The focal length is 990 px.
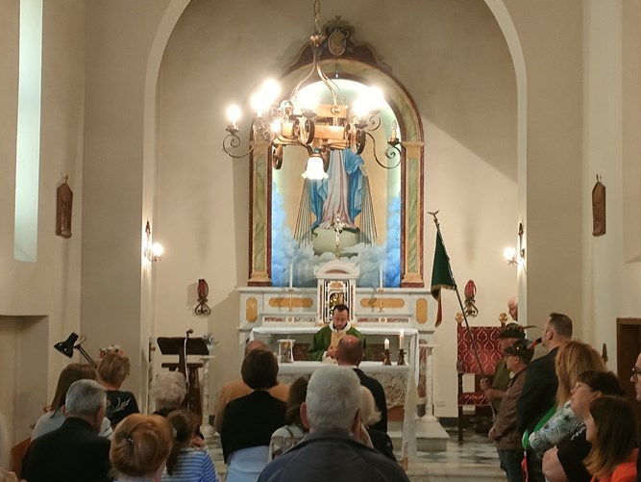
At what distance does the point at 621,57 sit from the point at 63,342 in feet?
20.2

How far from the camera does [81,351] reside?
9999mm

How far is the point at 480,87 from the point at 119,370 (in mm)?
9608

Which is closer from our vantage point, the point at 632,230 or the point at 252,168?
the point at 632,230

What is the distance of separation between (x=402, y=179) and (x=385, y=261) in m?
1.18

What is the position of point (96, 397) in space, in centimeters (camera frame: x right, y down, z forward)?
(-95, 67, 421)

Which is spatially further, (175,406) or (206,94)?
(206,94)

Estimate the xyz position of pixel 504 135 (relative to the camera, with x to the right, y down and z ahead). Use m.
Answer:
(2.60, -1.50, 14.04)

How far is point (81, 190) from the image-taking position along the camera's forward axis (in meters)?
11.0

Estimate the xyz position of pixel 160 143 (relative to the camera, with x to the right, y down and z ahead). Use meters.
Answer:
(-2.28, -1.38, 14.18)

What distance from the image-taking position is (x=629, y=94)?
934cm

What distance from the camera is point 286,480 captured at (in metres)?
3.05

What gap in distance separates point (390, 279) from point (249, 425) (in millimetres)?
9135

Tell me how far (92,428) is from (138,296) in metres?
6.75

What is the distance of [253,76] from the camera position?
14243 mm

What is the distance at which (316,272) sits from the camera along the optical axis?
45.1ft

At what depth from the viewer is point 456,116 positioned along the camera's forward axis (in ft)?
46.4

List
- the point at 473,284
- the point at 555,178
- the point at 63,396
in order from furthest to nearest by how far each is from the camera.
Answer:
the point at 473,284, the point at 555,178, the point at 63,396

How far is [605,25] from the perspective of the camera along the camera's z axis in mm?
10090

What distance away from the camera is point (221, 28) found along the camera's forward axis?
14.3m

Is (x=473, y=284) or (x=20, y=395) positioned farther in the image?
(x=473, y=284)

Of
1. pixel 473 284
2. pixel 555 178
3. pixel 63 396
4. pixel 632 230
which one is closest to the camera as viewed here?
pixel 63 396

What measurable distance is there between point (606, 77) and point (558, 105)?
0.81 metres
